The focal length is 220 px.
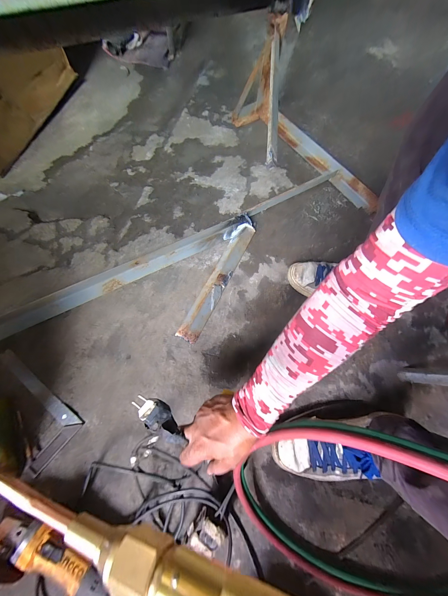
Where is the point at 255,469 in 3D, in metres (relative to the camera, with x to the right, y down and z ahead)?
(0.063, 0.347, 0.451)

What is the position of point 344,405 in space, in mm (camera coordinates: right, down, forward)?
(264, 236, 490)

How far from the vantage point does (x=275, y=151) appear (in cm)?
47.2

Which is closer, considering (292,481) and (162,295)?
(292,481)

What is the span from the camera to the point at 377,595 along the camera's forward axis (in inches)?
14.94

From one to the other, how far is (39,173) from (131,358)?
744mm

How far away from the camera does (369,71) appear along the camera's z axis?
97.0cm

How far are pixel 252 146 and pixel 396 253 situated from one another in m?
0.803

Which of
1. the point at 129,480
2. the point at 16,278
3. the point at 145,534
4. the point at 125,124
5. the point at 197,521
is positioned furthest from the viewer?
the point at 125,124

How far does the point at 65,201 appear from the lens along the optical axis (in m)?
0.721

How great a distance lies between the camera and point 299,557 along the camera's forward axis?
39.5 centimetres

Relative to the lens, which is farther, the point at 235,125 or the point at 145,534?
the point at 235,125

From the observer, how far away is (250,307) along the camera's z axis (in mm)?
580

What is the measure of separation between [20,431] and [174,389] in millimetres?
314

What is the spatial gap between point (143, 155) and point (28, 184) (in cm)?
38.6

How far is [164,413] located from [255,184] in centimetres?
70.4

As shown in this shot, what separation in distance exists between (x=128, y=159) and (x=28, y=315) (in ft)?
1.987

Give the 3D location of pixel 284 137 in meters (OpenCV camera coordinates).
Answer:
(0.217, -0.577, 0.802)

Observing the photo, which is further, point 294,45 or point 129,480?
point 294,45

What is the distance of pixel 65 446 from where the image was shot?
0.450 meters

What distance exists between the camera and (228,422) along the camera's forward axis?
31.7 centimetres

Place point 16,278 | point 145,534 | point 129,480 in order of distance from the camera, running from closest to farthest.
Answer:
point 145,534 < point 129,480 < point 16,278

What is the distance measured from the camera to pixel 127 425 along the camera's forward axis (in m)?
0.468
